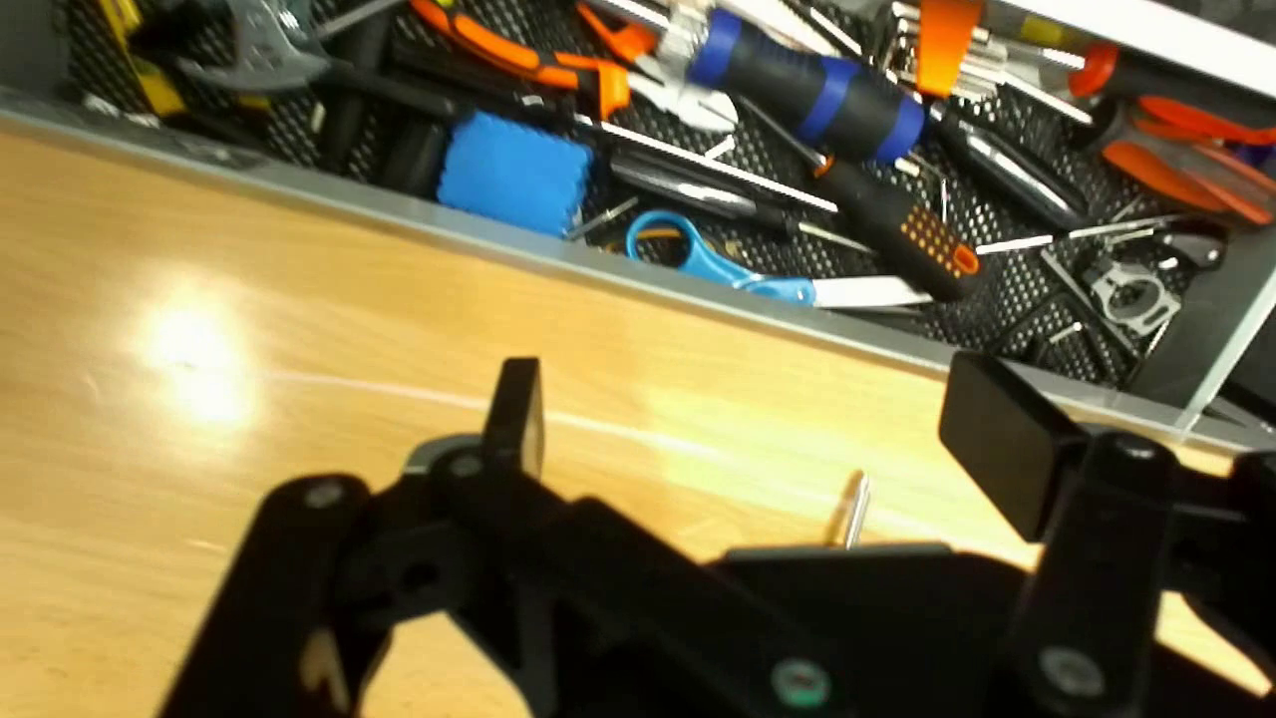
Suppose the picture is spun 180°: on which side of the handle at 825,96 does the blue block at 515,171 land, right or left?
right

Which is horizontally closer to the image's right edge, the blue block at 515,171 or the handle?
the handle

